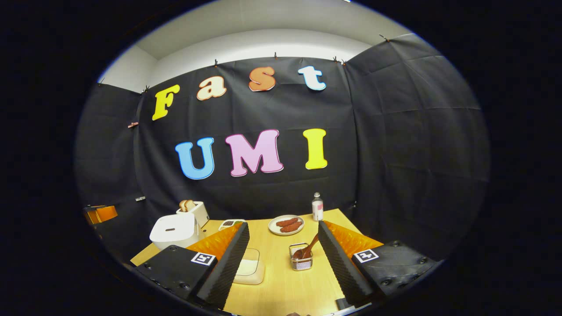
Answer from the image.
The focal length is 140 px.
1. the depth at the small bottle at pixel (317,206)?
~71.1 cm
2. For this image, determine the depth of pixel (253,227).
~73.5 cm
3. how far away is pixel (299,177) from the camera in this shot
~95.4 cm
